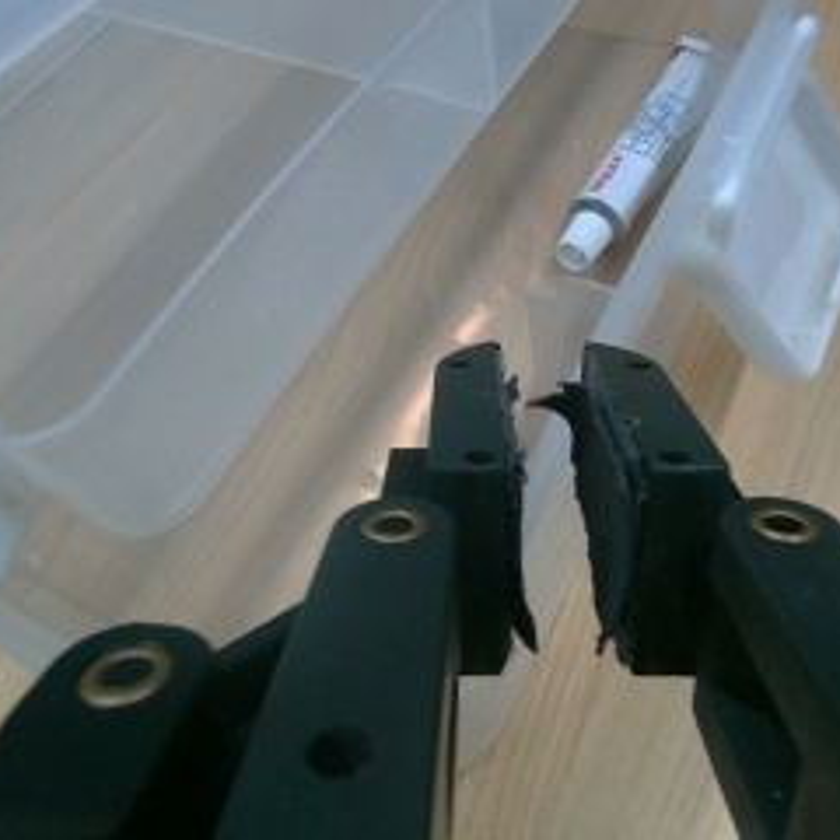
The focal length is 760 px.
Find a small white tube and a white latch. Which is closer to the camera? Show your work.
Small white tube: at (635, 155), depth ≈ 26.6 cm
White latch: at (796, 225), depth ≈ 18.9 cm
Depths: 18.9 < 26.6
Closer: white latch
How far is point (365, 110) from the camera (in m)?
0.326
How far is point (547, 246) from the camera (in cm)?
27.9
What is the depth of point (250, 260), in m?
0.290
